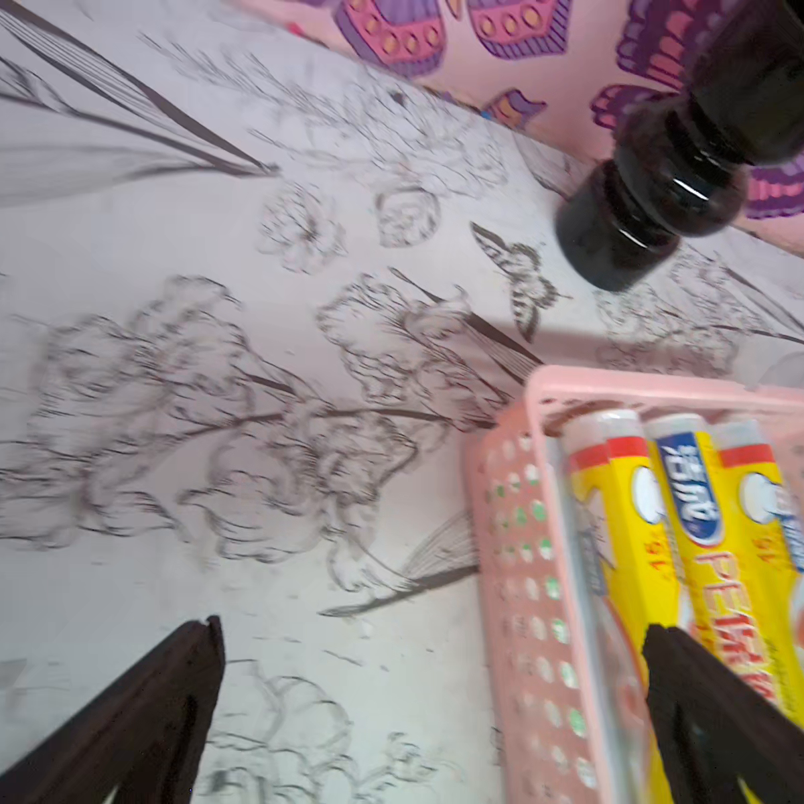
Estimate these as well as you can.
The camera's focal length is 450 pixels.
### In which direction and by how much should the end effector translate sideways to align with the pink basket near column 556, row 715, in inches? Answer in JSON. Count right as positive.
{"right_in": 2.0}

### How far is the pink basket near column 556, row 715 beyond where the jaws currently end, along the gripper axis, in inches? Answer in JSON.
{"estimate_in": 1.9}

